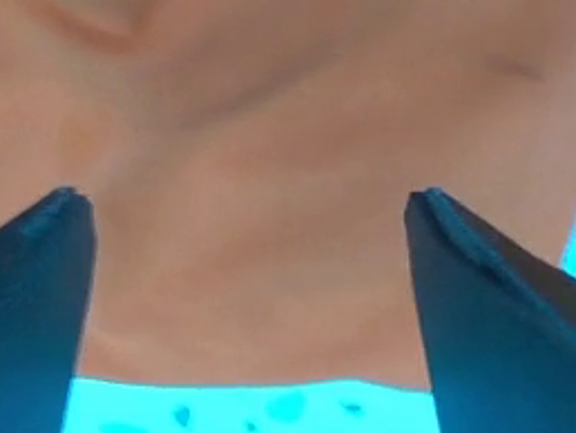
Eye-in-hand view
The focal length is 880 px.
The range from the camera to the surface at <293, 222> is 221 mm.
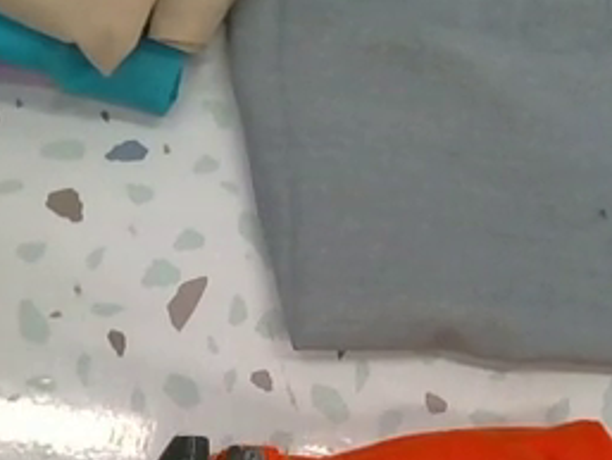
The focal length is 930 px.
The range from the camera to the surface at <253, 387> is 413 mm.
